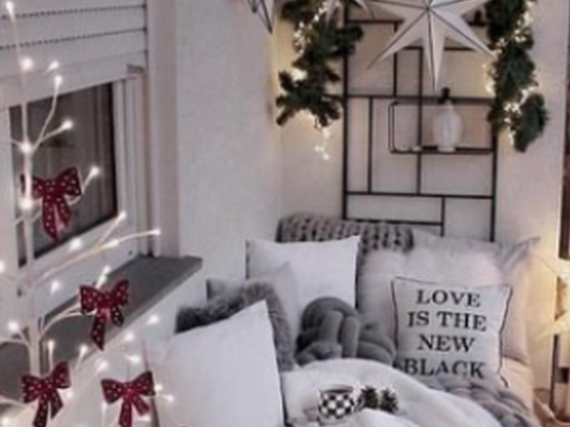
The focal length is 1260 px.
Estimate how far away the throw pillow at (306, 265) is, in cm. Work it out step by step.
Edges: (246, 273), (357, 268)
Physical size ≈ 35.7 cm
Size in pixels = √((357 − 246)² + (273 − 268)²) = 111 px
Distance = focal length × physical size / size in pixels = 1260 × 35.7 / 111 = 405.2 cm
